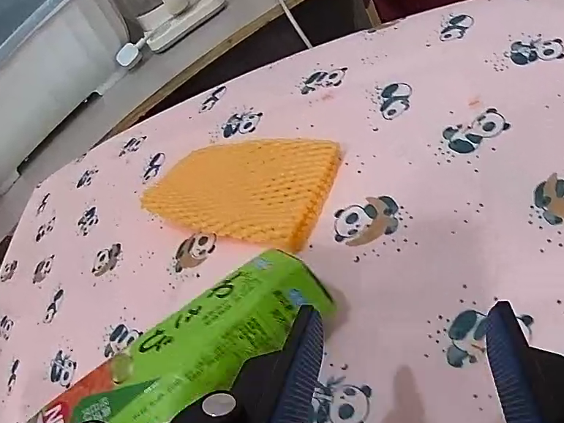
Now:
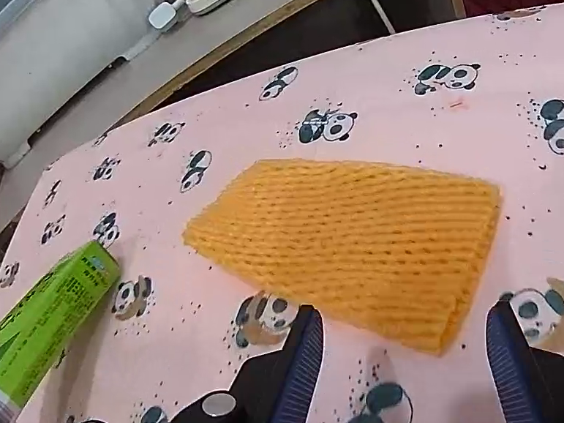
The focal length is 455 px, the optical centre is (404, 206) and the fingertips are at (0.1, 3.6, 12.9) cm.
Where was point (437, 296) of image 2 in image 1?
[291, 214]
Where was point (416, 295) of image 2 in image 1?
[279, 215]
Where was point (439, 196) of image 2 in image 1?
[299, 153]
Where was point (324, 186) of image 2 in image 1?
[233, 159]
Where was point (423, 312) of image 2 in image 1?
[282, 223]
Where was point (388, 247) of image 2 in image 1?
[266, 189]
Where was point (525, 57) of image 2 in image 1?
[379, 57]
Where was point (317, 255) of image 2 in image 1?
[224, 200]
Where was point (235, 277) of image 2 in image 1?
[176, 229]
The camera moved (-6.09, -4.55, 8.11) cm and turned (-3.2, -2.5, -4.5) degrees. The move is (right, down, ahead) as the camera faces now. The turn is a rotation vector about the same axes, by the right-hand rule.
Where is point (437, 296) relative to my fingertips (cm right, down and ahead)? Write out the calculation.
Match in image 1: (291, 214)
Lens distortion: small
Without the rotation = (291, 214) rotated by (3.2, 2.5, 4.5) degrees = (312, 181)
Shift in x = 312 - 437 = -125 px
Pixels from centre = 312 - 404 = -92 px
Depth = (focal length * move right - pixels from centre * move ahead) / shift = (455 * (-6.09) - (-92) * 8.11) / (-125) = (-2770.95 - (-746.12)) / (-125) = -2024.83 / (-125) = 16.2 cm
Right of the camera = (x - centre x) * depth / focal length = (437 - 404) * 16.2 / 455 = 1.2 cm
Down from the camera = (y - centre y) * depth / focal length = (296 - 206) * 16.2 / 455 = 3.2 cm
From the fingertips = (right, down, depth) - fingertips = (1.2, 3.2, 16.2) - (0.1, 3.6, 12.9) = (1.1, -0.4, 3.3) cm
Between the fingers? no
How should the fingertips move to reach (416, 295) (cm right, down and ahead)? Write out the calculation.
Match in image 1: (279, 215)
Lens distortion: small
Without the rotation = (279, 215) rotated by (3.2, 2.5, 4.5) degrees = (301, 181)
Shift in x = 301 - 416 = -115 px
Pixels from centre = 301 - 404 = -103 px
Depth = (focal length * move right - pixels from centre * move ahead) / shift = (455 * (-6.09) - (-103) * 8.11) / (-115) = (-2770.95 - (-835.33)) / (-115) = -1935.62 / (-115) = 16.8 cm
Right of the camera = (x - centre x) * depth / focal length = (416 - 404) * 16.8 / 455 = 0.4 cm
Down from the camera = (y - centre y) * depth / focal length = (295 - 206) * 16.8 / 455 = 3.3 cm
From the fingertips = (right, down, depth) - fingertips = (0.4, 3.3, 16.8) - (0.1, 3.6, 12.9) = (0.3, -0.3, 3.9) cm
Between the fingers? no
